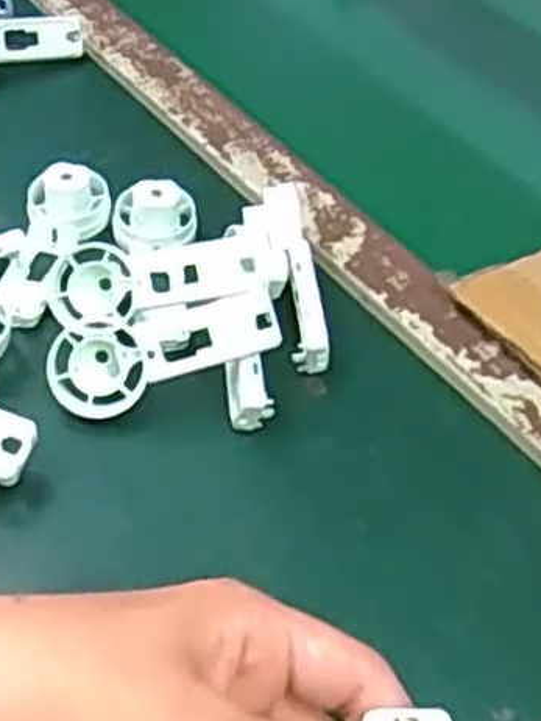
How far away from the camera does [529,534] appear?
413 mm

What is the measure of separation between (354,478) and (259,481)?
0.125ft

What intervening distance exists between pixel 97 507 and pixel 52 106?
0.251 meters

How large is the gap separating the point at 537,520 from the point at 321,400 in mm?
95

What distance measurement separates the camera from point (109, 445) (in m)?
0.419

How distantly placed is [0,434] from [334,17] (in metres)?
0.410

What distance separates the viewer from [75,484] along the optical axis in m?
0.414

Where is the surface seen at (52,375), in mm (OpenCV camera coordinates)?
(-88, 6, 410)

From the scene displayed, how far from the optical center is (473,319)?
0.478m

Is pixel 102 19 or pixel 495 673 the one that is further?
pixel 102 19

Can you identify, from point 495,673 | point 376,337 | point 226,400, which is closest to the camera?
point 495,673

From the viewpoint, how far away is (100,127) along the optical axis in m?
0.544

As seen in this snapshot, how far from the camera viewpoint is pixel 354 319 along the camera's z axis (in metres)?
0.478

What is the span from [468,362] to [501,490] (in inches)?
2.53

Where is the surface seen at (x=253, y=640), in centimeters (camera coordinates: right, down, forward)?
(-0.6, 7.7, 29.8)

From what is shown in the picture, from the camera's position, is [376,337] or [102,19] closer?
[376,337]

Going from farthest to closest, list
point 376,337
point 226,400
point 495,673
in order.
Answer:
1. point 376,337
2. point 226,400
3. point 495,673

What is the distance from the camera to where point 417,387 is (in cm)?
45.8

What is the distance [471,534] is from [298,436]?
0.076m

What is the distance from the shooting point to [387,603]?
39.2 centimetres

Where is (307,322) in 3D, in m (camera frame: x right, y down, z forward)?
(0.015, -0.017, 0.439)

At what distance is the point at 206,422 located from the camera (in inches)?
16.67

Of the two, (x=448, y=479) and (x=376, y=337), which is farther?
(x=376, y=337)
